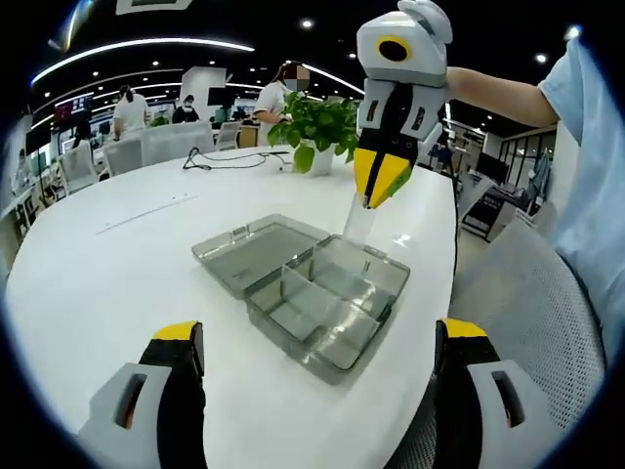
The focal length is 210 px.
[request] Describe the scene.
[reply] A clear, divided plastic case sits on a white table in an office, with a potted plant behind it. A person's arm holds a grey and yellow gripper over the table, and two more gripper fingers show at the bottom edge. People and chairs are visible in the background.
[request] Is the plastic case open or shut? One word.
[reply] Open
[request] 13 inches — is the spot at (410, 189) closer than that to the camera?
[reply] No.
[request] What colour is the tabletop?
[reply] White
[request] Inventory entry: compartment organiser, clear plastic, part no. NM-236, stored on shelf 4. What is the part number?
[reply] NM-236
